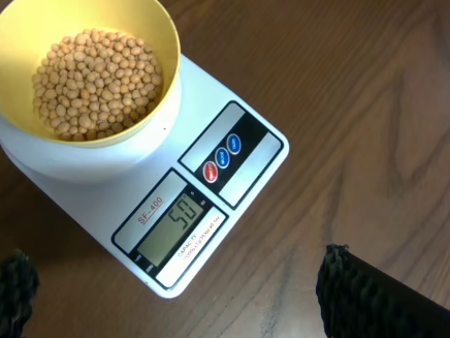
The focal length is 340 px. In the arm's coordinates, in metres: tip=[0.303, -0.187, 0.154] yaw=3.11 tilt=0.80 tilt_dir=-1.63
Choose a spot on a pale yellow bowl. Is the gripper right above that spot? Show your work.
Pale yellow bowl: at (18, 33)
Where the gripper would land: (173, 272)
Offset right in the picture ≈ -0.106 m
Offset up in the picture ≈ 0.148 m
Picture right, in the arm's axes = (cos(yaw), sin(yaw)) = (cos(3.11), sin(3.11)) = (-1.000, 0.032)
Picture up, in the arm's axes = (-sin(yaw), cos(yaw)) = (-0.032, -1.000)
Move = offset right * picture right + offset up * picture up = -0.106 * (-1.000, 0.032) + 0.148 * (-0.032, -1.000) = (0.101, -0.151) m
Goal = tip + move = (0.303, -0.187) + (0.101, -0.151) = (0.404, -0.338) m
Length of the move = sqrt(0.101^2 + (-0.151)^2) = 0.182 m
Lined up (within 0.02 m)? 0.182 >= 0.02, so no
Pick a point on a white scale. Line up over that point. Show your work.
White scale: at (214, 95)
Where the gripper would land: (173, 272)
Offset right in the picture ≈ 0.030 m
Offset up in the picture ≈ 0.132 m
Picture right, in the arm's axes = (cos(yaw), sin(yaw)) = (cos(3.11), sin(3.11)) = (-1.000, 0.032)
Picture up, in the arm's axes = (-sin(yaw), cos(yaw)) = (-0.032, -1.000)
Move = offset right * picture right + offset up * picture up = 0.030 * (-1.000, 0.032) + 0.132 * (-0.032, -1.000) = (-0.034, -0.131) m
Goal = tip + move = (0.303, -0.187) + (-0.034, -0.131) = (0.269, -0.318) m
Length of the move = sqrt((-0.034)^2 + (-0.131)^2) = 0.135 m
Lined up before moving (within 0.02 m)? 0.135 >= 0.02, so no
